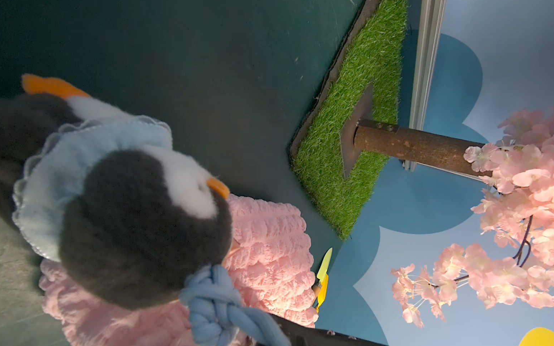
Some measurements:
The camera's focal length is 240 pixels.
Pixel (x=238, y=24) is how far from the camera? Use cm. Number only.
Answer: 22.0
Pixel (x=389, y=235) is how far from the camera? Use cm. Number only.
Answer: 73.3
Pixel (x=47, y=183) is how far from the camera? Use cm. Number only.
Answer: 9.6
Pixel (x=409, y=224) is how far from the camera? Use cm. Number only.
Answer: 72.2
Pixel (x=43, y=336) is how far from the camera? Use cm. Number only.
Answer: 17.1
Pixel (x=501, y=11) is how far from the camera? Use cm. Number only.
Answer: 38.0
